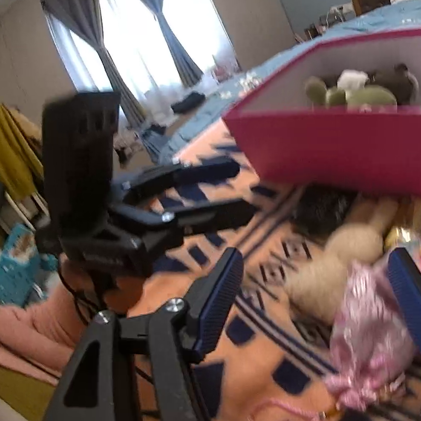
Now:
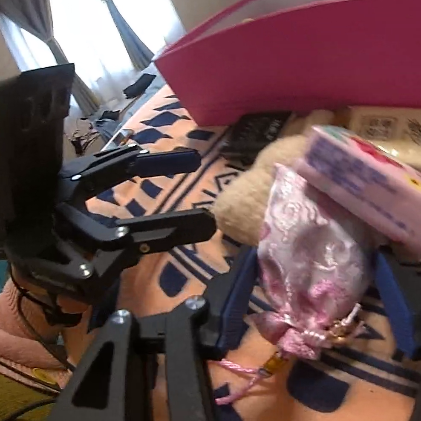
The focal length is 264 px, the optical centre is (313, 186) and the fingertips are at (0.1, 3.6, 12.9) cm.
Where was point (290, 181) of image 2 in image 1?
[366, 279]
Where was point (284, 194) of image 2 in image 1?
[359, 293]
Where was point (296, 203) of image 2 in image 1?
[368, 301]
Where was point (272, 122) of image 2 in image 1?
[339, 199]
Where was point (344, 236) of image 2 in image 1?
[401, 326]
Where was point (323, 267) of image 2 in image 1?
[382, 347]
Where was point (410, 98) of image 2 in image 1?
out of view
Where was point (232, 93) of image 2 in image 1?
[302, 164]
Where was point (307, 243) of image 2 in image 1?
[374, 330]
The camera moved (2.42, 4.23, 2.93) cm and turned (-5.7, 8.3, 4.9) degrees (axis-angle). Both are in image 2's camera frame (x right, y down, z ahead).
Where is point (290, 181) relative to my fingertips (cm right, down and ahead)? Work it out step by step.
Same point in image 1: (366, 279)
Lens distortion: too large to triangulate
Depth ≈ 12.7 cm
Right of the camera = (x - centre x) · depth / focal length = (290 - 313) · 12.7 / 264 = -1.1 cm
Down from the camera = (y - centre y) · depth / focal length = (181 - 186) · 12.7 / 264 = -0.2 cm
From the fingertips = (right, down, depth) - fingertips = (-1.1, -0.2, 12.7) - (0.1, 3.6, 12.9) = (-1.2, -3.8, -0.2) cm
Between the fingers? no
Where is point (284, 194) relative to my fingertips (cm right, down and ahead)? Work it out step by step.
Same point in image 1: (359, 293)
Lens distortion: too large to triangulate
Depth ≈ 12.4 cm
Right of the camera = (x - centre x) · depth / focal length = (284 - 313) · 12.4 / 264 = -1.4 cm
Down from the camera = (y - centre y) · depth / focal length = (194 - 186) · 12.4 / 264 = 0.4 cm
From the fingertips = (right, down, depth) - fingertips = (-1.4, 0.4, 12.4) - (0.1, 3.6, 12.9) = (-1.5, -3.2, -0.5) cm
Between the fingers? no
